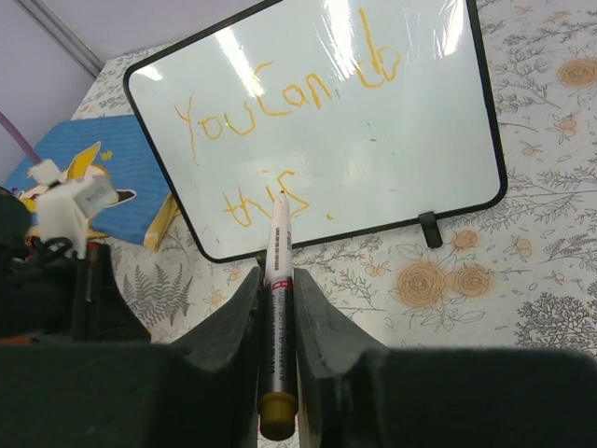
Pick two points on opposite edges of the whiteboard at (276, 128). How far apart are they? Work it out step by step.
True size ≈ 30.7 cm
Edge pixels: (145, 138), (495, 113)
Apparent size = √((495 − 145)² + (138 − 113)²) = 351 px
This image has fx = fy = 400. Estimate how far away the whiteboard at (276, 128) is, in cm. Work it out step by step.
Depth = focal length × true size ÷ apparent size = 400 × 30.7 ÷ 351 = 35.0 cm
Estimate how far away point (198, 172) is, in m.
0.393
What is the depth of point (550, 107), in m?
0.383
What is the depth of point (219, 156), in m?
0.379
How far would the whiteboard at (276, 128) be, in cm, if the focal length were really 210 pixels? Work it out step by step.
Depth = focal length × true size ÷ apparent size = 210 × 30.7 ÷ 351 = 18.4 cm
